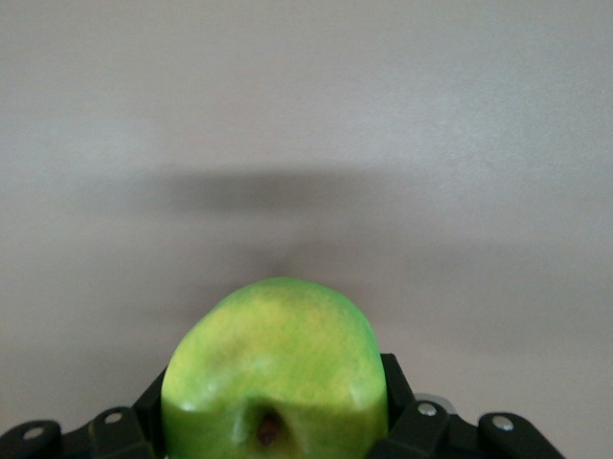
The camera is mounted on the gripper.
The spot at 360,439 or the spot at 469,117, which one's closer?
The closer one is the spot at 360,439.
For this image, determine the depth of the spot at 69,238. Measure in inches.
Around 11.6 inches.
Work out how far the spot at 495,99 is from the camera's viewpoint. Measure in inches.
Estimated at 9.3 inches.
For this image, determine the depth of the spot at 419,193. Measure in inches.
Looks like 10.0 inches.
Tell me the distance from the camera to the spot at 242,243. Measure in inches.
I'd estimate 10.9 inches.
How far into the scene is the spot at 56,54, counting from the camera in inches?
It's about 10.5 inches away.
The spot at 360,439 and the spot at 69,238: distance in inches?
Just about 11.1 inches.
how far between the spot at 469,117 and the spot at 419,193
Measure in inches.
roughly 2.3 inches
